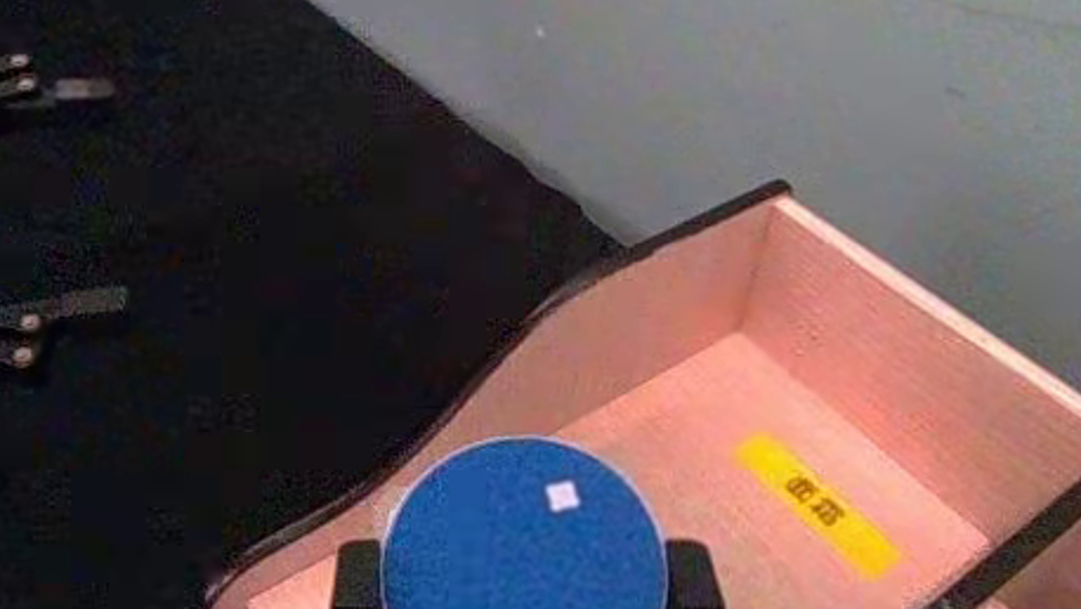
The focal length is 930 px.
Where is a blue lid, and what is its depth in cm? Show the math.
Location: (525, 553)
Endpoints: (383, 577), (664, 577)
Size in the image = 664 - 383 = 281 px
Actual size: about 4.5 cm
Depth = focal length * actual size / size in the image = 930 * 4.5 / 281 = 14.9 cm
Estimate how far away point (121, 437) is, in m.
0.372
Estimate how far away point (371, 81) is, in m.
0.574
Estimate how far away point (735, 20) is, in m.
0.357
